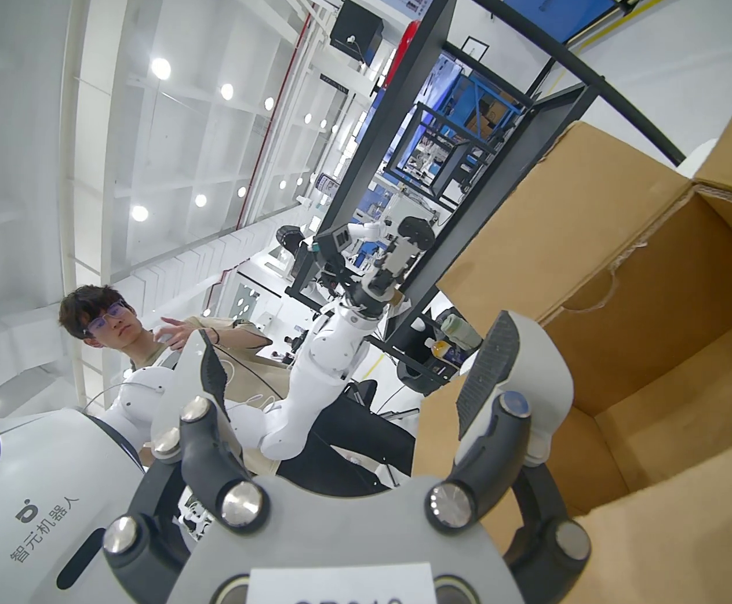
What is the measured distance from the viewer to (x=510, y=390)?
7.7 cm

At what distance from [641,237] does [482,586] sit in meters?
0.300

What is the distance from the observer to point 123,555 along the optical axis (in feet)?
0.180

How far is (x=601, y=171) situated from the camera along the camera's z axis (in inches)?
9.84

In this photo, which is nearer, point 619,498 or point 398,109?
point 619,498

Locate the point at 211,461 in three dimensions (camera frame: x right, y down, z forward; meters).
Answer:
(-0.039, 0.040, 0.067)

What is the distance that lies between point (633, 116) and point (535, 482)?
0.780 meters

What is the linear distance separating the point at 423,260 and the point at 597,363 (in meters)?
0.694

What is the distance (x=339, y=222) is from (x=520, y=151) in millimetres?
506

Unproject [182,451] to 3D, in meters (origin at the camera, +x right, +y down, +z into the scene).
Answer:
(-0.048, 0.040, 0.070)

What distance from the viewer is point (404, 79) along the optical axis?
21.88 inches

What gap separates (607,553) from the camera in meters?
0.137

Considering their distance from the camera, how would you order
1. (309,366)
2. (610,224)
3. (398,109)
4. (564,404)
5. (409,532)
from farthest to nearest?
(398,109), (309,366), (610,224), (564,404), (409,532)

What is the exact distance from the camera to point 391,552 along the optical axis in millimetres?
53

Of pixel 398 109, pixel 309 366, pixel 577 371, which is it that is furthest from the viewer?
pixel 398 109

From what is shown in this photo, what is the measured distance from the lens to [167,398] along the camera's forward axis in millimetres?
88

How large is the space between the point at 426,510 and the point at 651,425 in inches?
14.73

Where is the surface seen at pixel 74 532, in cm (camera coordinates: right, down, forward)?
(-31.9, 25.2, 26.1)

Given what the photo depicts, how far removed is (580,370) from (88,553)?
23.14 inches

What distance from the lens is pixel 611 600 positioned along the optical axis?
12.2 centimetres

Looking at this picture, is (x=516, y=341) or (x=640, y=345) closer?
(x=516, y=341)

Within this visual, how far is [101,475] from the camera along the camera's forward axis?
312 mm
